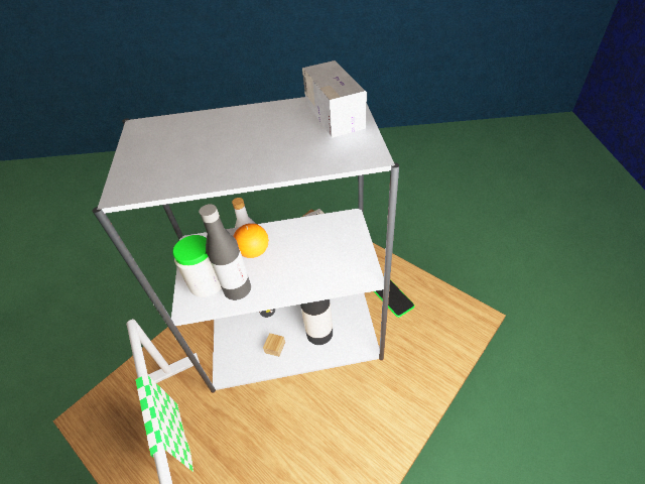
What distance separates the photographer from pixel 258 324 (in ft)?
3.938

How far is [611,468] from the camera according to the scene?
1.692 m

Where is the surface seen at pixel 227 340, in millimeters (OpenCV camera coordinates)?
(-268, 277, 1172)

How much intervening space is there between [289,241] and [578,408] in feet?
5.657

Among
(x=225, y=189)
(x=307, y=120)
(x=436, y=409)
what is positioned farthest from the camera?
(x=436, y=409)

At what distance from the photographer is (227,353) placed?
1144mm

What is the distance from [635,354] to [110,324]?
110.18 inches

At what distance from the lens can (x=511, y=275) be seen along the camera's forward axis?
239.9cm

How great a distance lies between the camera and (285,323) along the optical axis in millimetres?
1196

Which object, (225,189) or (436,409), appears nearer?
(225,189)

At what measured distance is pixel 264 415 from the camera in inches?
40.50

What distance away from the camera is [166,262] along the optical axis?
2668 millimetres

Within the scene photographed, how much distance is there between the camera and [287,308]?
1231 mm

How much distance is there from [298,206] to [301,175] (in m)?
2.317

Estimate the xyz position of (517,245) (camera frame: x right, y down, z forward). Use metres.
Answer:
(1.228, 0.022, 2.553)

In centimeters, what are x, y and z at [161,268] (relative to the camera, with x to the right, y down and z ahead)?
(-101.1, 16.8, 263.6)

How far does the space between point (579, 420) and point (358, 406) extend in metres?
1.403

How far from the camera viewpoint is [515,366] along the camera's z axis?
6.639 ft

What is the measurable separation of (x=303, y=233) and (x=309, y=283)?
15.3 cm

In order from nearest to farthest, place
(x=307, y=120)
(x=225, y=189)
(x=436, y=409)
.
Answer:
(x=225, y=189)
(x=307, y=120)
(x=436, y=409)

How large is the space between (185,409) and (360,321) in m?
0.510
